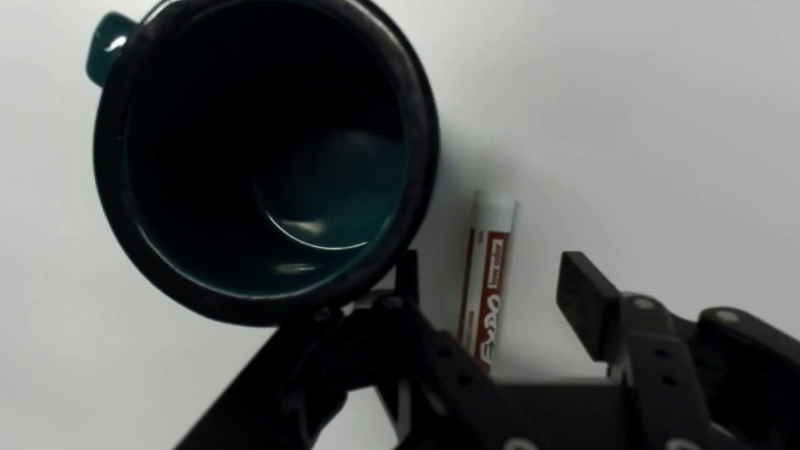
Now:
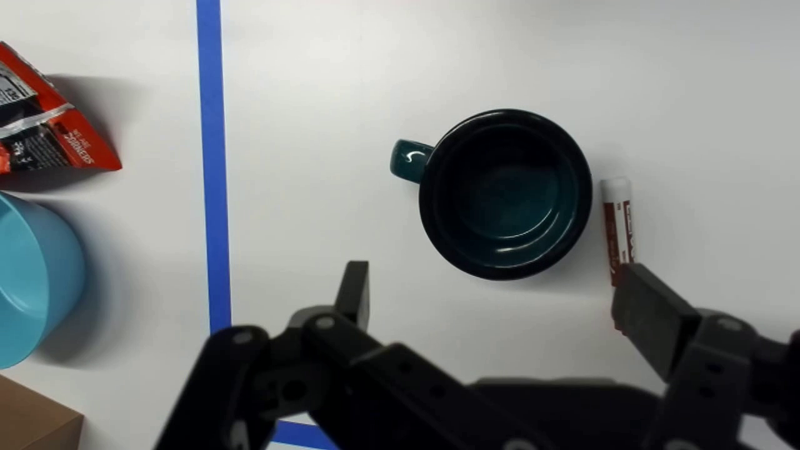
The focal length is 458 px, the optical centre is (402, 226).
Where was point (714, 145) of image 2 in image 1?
[651, 177]
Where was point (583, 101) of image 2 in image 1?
[475, 58]
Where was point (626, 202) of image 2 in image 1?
[499, 235]
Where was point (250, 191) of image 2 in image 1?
out of view
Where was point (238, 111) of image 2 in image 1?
out of view
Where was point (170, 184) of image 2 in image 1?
out of view
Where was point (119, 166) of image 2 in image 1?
out of view
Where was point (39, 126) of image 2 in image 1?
out of view
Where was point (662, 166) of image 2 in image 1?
[569, 191]
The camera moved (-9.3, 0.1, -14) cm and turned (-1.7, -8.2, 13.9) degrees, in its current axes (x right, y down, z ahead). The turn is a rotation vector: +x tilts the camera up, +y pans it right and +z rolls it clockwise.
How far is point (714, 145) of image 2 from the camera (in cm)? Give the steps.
In image 1: (651, 177)
Lens distortion: small
With the camera's turn undone = (651, 177) rotated by (1.7, 8.2, -13.9) degrees = (721, 85)
Shift in y = 85 - 145 = -60 px
Pixels from centre = 85 - 226 = -141 px
Depth = (focal length * move down - pixels from centre * move ahead) / shift = (458 * 0.1 - (-141) * (-14)) / (-60) = (45.8 - 1974) / (-60) = -1928.2 / (-60) = 32.1 cm
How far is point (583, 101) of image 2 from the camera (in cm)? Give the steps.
In image 1: (475, 58)
Lens distortion: small
With the camera's turn undone = (475, 58) rotated by (1.7, 8.2, -13.9) degrees = (498, 16)
Shift in x = 498 - 583 = -85 px
Pixels from centre = 498 - 402 = 96 px
Depth = (focal length * move right - pixels from centre * move ahead) / shift = (458 * (-9.3) - 96 * (-14)) / (-85) = (-4259.4 - (-1344)) / (-85) = -2915.4 / (-85) = 34.3 cm
